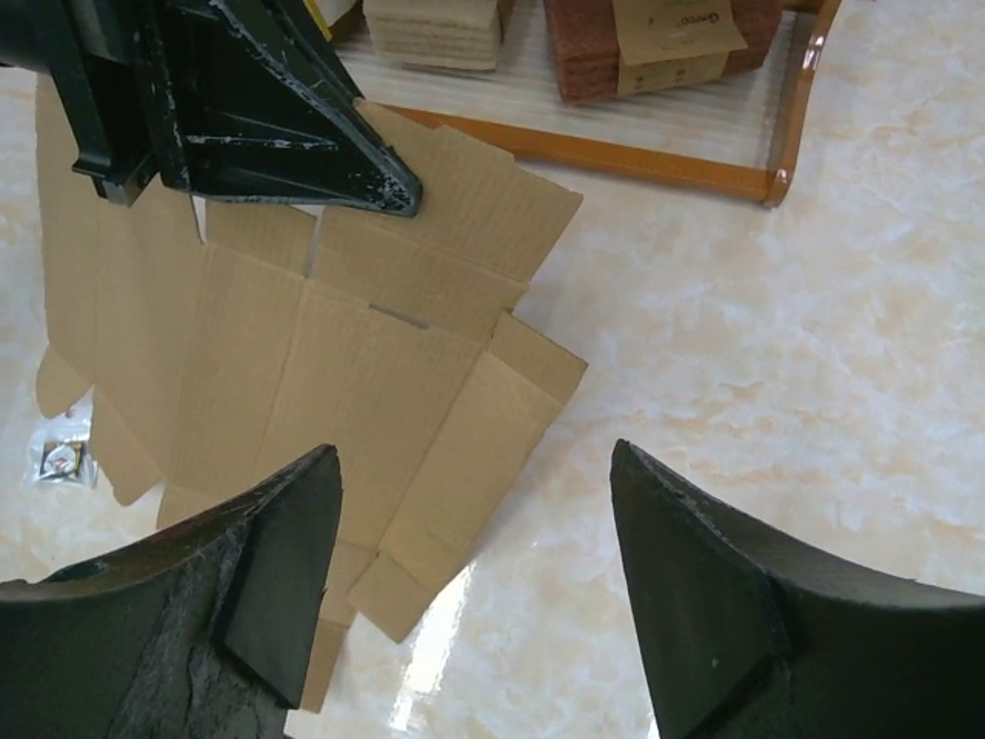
[request] What's the left-right separation from the fingertips to the cardboard at (279, 337) (cm)? Leave out the unit. Use signs: + is right.
[reply] -9.6
[request] How much more forward travel do the fingers need to be level with the cardboard at (279, 337) (cm)? Leave out the unit.
[reply] 11.5
